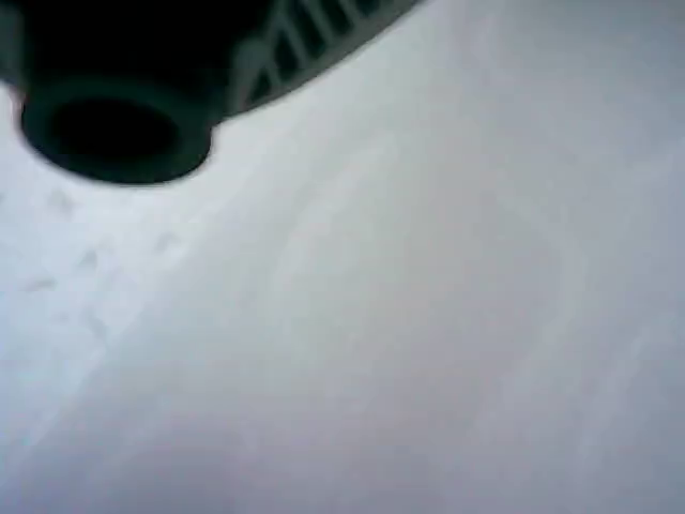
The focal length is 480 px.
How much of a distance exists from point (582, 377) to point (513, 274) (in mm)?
64

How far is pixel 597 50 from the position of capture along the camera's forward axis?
0.701ft

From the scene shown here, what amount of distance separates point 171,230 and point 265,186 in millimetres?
47

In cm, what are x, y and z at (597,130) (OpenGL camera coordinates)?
(11.0, 5.7, -21.9)

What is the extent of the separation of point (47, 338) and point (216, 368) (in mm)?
79

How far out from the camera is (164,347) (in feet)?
0.75

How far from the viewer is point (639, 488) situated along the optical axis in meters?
0.25

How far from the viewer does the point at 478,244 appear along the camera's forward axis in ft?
0.74

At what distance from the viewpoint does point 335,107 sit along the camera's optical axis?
21.3cm

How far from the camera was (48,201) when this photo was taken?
21.5 cm

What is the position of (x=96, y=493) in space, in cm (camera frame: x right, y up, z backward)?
(-12.7, -11.6, -23.8)

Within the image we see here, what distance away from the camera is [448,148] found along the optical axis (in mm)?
217

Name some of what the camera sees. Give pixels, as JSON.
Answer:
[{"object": "black sleeve", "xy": [112, 133]}]

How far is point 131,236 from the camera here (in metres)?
0.22

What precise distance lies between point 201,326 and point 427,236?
0.11 meters
